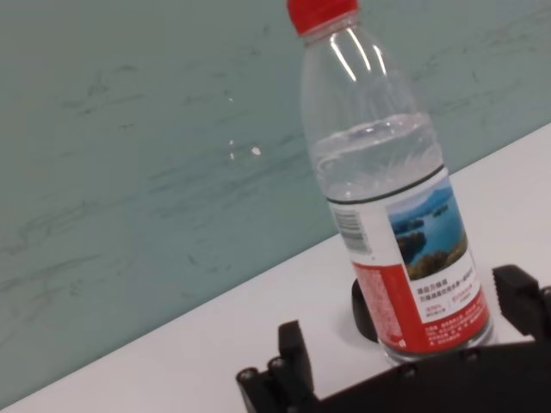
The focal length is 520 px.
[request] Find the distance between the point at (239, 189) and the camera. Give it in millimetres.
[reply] About 535 millimetres.
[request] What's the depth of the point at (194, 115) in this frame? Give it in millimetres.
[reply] The camera is 506 millimetres from the point at (194, 115).
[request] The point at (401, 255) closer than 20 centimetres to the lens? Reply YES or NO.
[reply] NO.
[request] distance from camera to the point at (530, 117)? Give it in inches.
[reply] It's about 27 inches away.
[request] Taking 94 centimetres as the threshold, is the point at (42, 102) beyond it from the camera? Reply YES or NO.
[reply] NO.
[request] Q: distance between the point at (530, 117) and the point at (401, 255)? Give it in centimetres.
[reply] 52 centimetres
